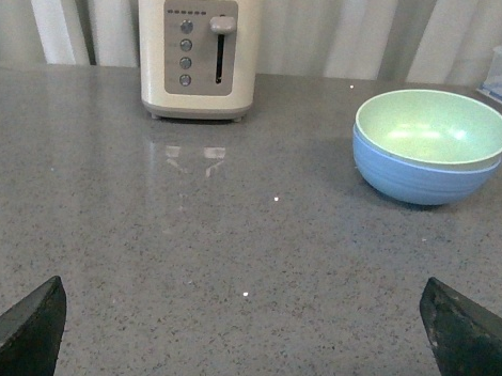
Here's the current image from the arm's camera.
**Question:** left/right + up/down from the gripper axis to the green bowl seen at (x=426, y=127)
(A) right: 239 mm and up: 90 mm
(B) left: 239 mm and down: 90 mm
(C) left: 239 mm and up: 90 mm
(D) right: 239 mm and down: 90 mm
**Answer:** (D) right: 239 mm and down: 90 mm

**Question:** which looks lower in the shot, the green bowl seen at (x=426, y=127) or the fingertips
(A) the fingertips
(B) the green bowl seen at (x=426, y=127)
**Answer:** (A) the fingertips

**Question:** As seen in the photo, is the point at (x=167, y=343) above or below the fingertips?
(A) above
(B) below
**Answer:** (B) below

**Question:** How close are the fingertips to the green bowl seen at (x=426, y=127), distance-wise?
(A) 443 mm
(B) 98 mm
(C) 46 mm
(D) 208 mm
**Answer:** (A) 443 mm

